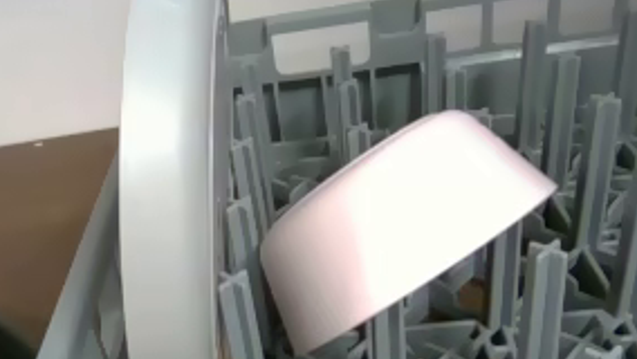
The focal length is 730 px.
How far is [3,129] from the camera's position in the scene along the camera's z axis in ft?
2.032

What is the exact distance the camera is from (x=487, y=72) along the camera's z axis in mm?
508

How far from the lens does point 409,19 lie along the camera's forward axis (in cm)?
49.3

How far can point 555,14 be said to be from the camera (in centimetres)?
49.7

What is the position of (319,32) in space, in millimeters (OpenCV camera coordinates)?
(-2, -98, 511)

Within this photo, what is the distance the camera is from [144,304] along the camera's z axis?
0.210 metres

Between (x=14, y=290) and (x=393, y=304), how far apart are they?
27.3cm

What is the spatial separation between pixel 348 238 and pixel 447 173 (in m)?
0.039

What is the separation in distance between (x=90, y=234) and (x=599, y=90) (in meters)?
0.349

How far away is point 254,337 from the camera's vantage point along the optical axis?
0.274 meters

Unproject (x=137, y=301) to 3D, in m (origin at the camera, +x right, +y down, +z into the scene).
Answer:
(-0.054, 0.036, 0.209)

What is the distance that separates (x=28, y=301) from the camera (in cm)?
41.9

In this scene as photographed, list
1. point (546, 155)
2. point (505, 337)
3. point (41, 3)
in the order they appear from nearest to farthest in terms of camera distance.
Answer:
point (505, 337) < point (546, 155) < point (41, 3)

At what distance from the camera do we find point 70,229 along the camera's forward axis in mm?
490

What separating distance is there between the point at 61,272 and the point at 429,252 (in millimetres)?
284

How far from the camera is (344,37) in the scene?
1.701 ft

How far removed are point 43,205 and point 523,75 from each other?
13.41 inches

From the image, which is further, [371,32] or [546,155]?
[371,32]

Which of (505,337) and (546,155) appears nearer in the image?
(505,337)

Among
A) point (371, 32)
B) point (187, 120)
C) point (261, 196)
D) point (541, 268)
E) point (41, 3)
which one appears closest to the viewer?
point (187, 120)

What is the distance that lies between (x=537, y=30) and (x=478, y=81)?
0.050 metres

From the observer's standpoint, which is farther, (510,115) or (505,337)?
(510,115)

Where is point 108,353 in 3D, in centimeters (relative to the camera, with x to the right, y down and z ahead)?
(-7.9, 6.5, 26.2)
